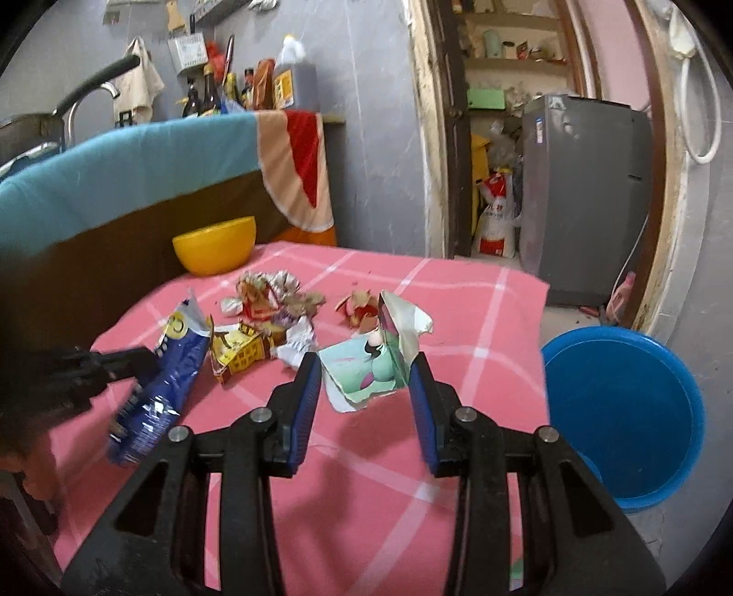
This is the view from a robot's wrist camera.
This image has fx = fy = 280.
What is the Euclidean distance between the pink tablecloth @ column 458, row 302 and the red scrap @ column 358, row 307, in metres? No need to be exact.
0.09 metres
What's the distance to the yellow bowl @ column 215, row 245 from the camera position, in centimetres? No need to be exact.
34 centimetres
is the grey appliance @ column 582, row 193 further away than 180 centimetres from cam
no
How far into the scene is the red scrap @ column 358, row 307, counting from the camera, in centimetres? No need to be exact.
23 centimetres
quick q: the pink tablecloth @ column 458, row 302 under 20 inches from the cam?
yes
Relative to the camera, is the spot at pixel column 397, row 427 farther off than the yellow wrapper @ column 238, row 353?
no
